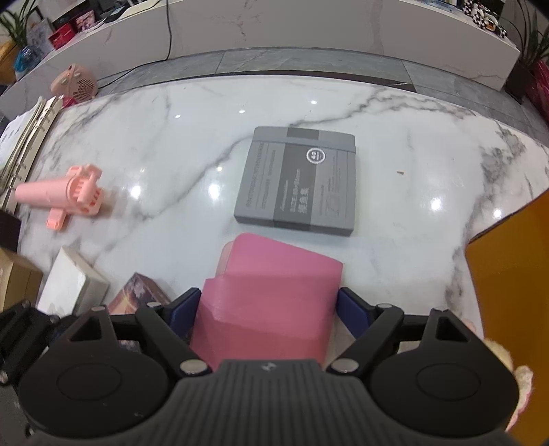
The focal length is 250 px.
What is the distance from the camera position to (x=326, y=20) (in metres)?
0.759

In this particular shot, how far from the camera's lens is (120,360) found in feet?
0.174

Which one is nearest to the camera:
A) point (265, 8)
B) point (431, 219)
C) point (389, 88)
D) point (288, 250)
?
point (288, 250)

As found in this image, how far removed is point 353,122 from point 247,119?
99 mm

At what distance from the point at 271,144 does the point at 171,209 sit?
96 millimetres

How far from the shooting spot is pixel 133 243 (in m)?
0.193

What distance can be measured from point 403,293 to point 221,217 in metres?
0.143

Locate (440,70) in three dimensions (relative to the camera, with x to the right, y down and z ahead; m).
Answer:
(0.803, -0.746, 0.831)

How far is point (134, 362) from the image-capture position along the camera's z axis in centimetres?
5.4

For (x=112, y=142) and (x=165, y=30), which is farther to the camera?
(x=165, y=30)

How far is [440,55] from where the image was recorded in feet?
2.489

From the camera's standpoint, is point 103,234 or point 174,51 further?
point 174,51

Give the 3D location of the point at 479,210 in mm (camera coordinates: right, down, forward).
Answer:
(188, -17, 173)

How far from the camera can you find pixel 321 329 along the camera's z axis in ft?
0.402

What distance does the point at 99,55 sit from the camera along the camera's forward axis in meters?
0.881

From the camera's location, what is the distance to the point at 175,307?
98mm
